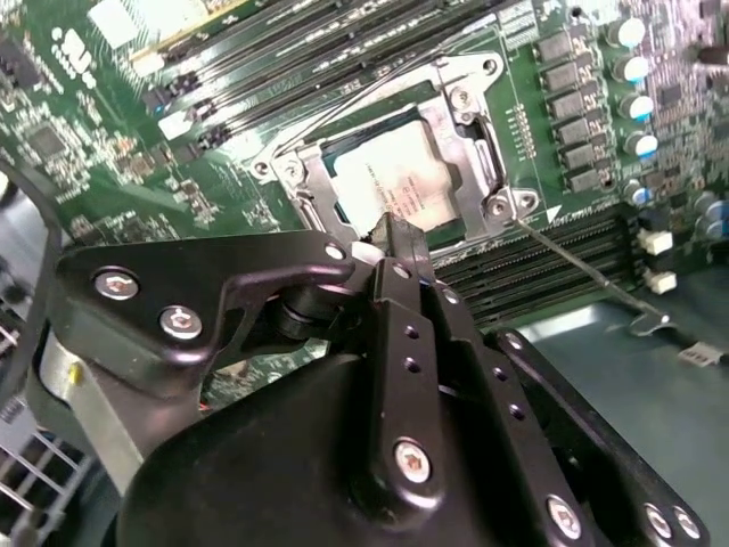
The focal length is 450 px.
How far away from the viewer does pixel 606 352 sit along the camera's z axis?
7.69 inches

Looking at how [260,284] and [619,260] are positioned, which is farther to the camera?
[619,260]

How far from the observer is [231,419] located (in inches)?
2.64

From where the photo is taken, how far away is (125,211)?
0.196m

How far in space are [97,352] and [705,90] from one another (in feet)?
0.684

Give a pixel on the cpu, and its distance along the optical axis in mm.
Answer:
(401, 184), 178 mm

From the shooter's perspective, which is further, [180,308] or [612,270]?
[612,270]

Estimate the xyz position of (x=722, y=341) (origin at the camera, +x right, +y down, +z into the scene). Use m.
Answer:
(0.139, 0.028, 0.172)

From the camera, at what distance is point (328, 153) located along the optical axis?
0.175 meters

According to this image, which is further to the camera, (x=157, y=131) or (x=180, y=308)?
(x=157, y=131)

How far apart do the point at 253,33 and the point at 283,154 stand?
0.043m

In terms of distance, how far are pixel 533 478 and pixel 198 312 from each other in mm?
61

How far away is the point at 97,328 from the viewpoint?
0.068 meters

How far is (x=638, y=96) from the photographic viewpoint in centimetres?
16.1

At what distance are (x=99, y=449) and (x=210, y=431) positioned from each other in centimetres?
2.2

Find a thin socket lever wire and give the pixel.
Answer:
(570, 260)

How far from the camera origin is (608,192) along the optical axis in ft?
0.609

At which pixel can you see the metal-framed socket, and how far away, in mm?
(473, 141), 164 mm

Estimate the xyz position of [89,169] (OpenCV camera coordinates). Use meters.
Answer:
(-0.114, -0.042, 0.186)

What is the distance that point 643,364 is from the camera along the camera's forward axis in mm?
183
